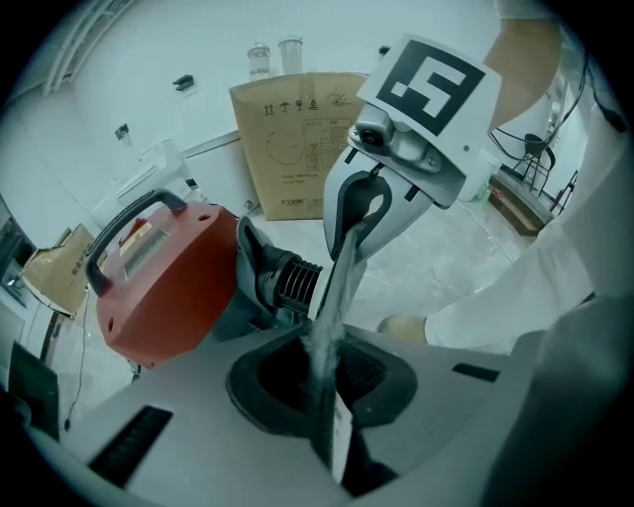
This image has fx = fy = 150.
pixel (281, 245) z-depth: 0.715 metres
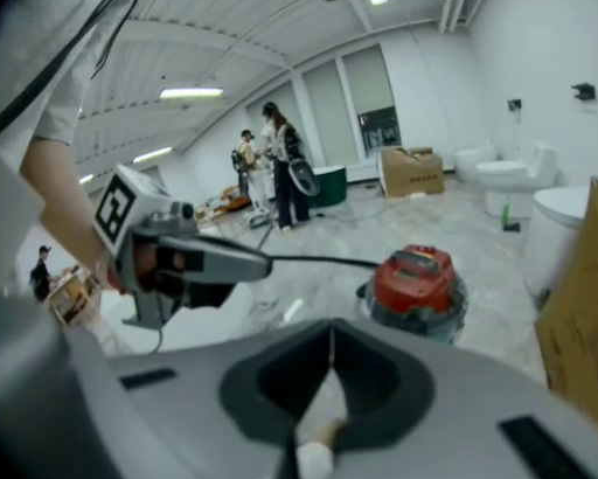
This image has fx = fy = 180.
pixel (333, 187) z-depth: 2.541 metres
